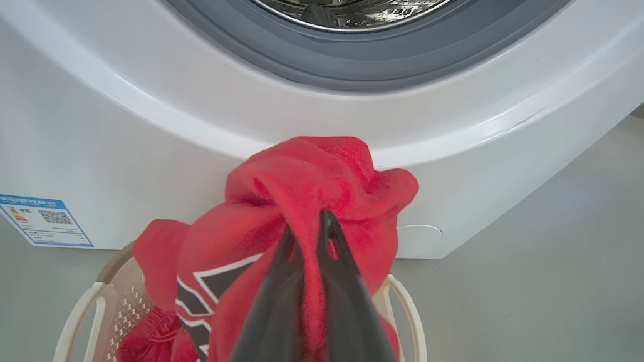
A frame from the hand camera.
The depth of point <124, 49> is 18.3 cm.
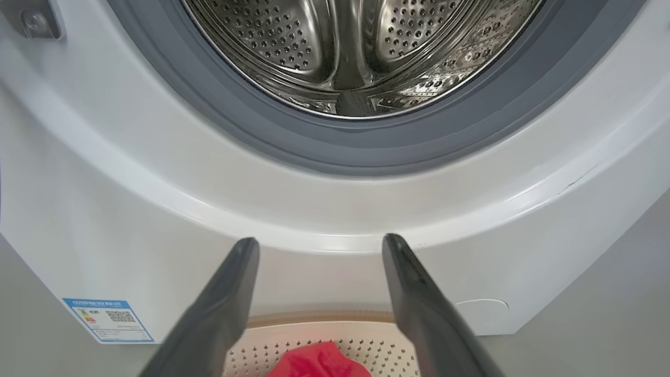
The depth of point <518, 193> is 26.9 cm.
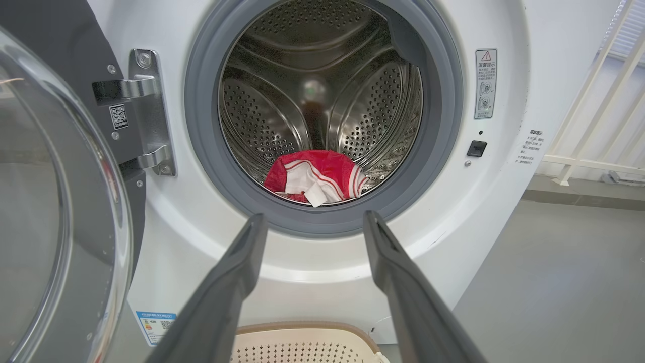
The depth of point <563, 168> is 111.1 cm.
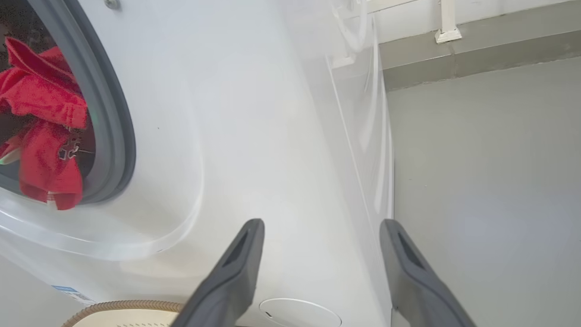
The depth of point <569, 88> is 57.1 cm.
